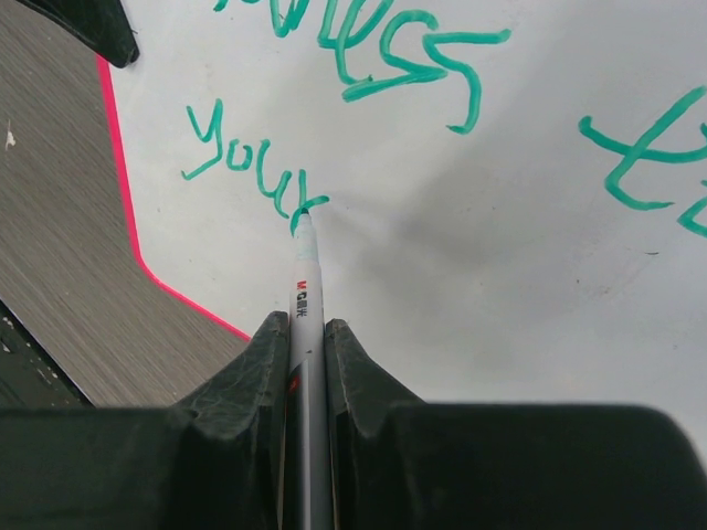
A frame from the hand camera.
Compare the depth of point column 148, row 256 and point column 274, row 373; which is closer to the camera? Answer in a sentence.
I'd say point column 274, row 373.
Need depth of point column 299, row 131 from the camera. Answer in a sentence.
Its depth is about 17.5 cm.
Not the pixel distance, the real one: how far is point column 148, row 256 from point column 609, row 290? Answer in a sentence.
They're about 25.4 cm apart.
